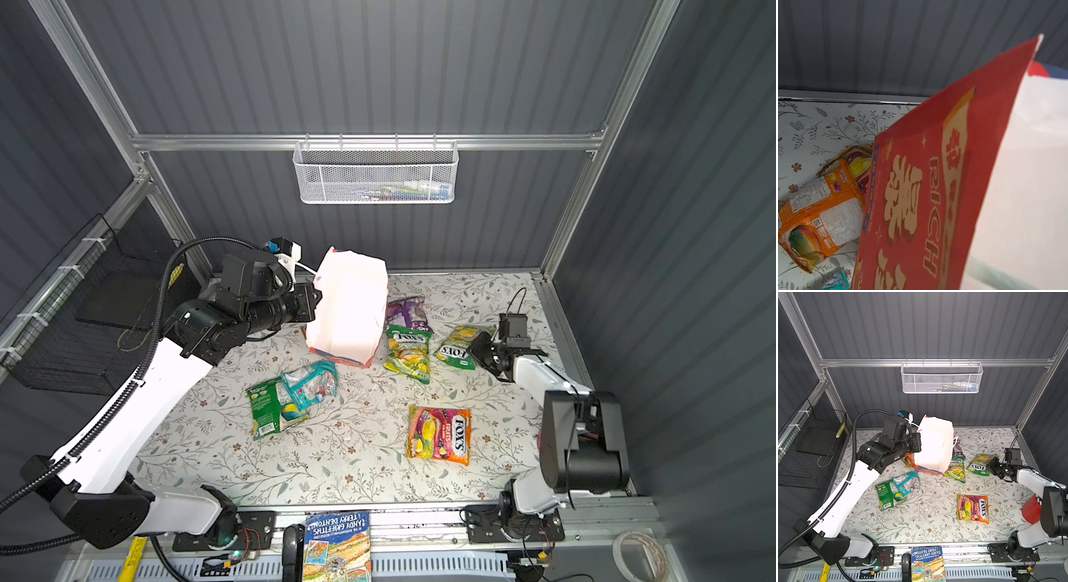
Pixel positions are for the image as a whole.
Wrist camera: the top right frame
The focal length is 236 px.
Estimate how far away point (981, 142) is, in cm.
8.1
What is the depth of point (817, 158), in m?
0.456
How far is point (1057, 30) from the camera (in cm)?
57.9
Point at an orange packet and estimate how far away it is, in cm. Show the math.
Pixel: (815, 215)
Opposite edges: (803, 187), (840, 247)
Size in pixels = √((840 - 803)² + (247 - 187)²) = 70 px
True size ≈ 11.0 cm
Depth = focal length · true size / size in pixels = 236 · 11.0 / 70 = 37.1 cm
